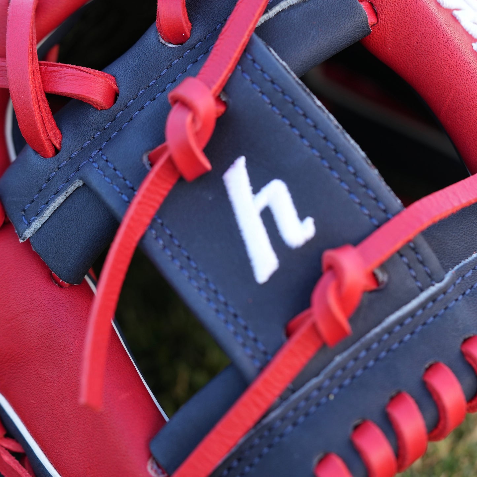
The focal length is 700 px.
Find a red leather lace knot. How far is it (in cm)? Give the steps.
Position in the image: (189, 127)
Edge pixels: (184, 178), (195, 78)
Size in the image = sqrt((195 - 184)^2 + (178 - 78)^2) = 101 px
True size: about 2.1 cm
Depth = focal length * true size / size in the image = 700 * 2.1 / 101 = 14.6 cm
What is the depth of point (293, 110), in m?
0.16
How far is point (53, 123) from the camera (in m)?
0.17
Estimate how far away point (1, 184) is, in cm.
18.1
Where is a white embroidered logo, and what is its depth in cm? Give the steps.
Position in the image: (255, 221)
Edge pixels: (237, 158), (278, 265)
Size in the image = sqrt((278 - 237)^2 + (265 - 158)^2) = 115 px
True size: about 2.6 cm
Depth = focal length * true size / size in the image = 700 * 2.6 / 115 = 15.8 cm
